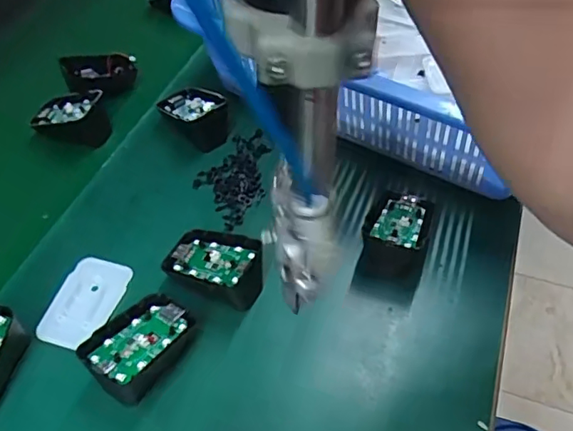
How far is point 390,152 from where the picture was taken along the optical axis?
459mm

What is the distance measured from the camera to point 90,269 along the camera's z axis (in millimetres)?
402

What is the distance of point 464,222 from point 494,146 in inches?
7.12

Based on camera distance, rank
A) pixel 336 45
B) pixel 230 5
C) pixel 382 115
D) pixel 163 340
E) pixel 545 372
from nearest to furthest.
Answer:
pixel 336 45
pixel 230 5
pixel 163 340
pixel 382 115
pixel 545 372

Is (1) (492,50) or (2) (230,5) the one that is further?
(1) (492,50)

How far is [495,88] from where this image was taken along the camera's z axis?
21.4 centimetres

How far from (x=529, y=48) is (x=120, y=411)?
0.31 m

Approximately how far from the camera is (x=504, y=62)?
0.20 meters

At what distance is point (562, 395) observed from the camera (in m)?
1.05

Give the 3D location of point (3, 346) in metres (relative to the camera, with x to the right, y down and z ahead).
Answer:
(-0.178, 0.082, 0.336)

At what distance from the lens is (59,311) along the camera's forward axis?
37.9 centimetres

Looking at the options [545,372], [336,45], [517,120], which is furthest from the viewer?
[545,372]

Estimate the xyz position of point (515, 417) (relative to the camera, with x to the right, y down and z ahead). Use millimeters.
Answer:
(451, 398, 1050)

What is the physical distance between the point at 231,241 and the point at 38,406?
164mm

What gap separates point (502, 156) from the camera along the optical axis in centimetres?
24.4

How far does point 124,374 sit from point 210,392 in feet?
0.18

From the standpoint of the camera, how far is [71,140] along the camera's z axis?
0.52 metres

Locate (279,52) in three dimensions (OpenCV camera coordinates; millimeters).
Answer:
(-2, -43, 140)

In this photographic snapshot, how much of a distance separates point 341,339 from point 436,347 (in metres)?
0.06

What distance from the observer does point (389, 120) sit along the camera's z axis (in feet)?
1.40

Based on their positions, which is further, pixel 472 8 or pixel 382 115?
pixel 382 115

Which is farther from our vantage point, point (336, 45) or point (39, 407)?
point (39, 407)

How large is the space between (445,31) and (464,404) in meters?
0.24
